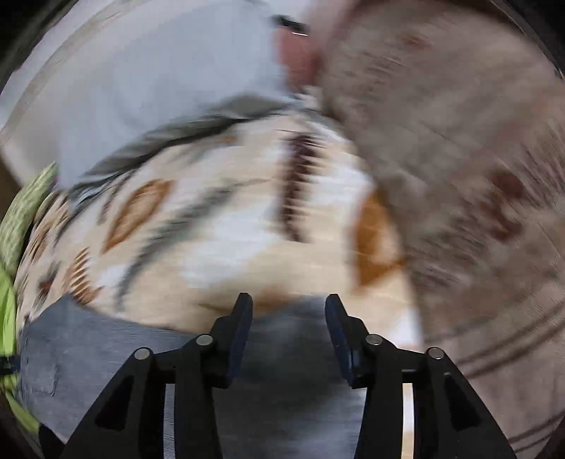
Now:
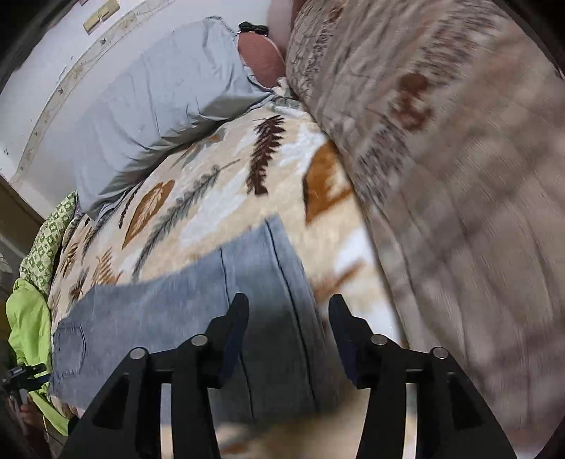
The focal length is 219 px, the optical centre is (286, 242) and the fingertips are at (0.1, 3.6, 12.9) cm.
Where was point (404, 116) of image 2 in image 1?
[493, 217]
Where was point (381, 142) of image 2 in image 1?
[457, 230]
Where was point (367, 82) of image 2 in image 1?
[444, 145]
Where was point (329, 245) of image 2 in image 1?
[379, 324]
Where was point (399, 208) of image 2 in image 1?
[463, 308]
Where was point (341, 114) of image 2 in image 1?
[401, 166]
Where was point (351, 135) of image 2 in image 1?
[417, 200]
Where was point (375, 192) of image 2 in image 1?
[438, 280]
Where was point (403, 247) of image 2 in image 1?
[460, 347]
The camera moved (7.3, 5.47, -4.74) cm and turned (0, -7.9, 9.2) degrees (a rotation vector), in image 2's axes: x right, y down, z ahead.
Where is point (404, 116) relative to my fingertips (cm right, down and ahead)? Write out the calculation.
Match in image 1: (493, 217)
Lens distortion: too large to triangulate
Estimated depth ≈ 13.6 cm
Right of the camera ≈ 9.6 cm
Down from the camera ≈ -10.2 cm
From the fingertips = (right, down, depth) - fingertips = (9.6, -10.2, 13.6) - (0.1, 3.6, 12.9) = (9.5, -13.8, 0.7) cm
Would closing now pinch that exact spot? no
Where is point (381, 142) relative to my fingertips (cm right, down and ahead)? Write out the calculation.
Match in image 1: (457, 230)
Lens distortion: too large to triangulate
Estimated depth ≈ 16.9 cm
Right of the camera ≈ 8.6 cm
Down from the camera ≈ -9.0 cm
From the fingertips = (right, down, depth) - fingertips = (8.6, -9.0, 16.9) - (0.1, 3.6, 12.9) = (8.5, -12.6, 4.0) cm
Would closing now pinch that exact spot? no
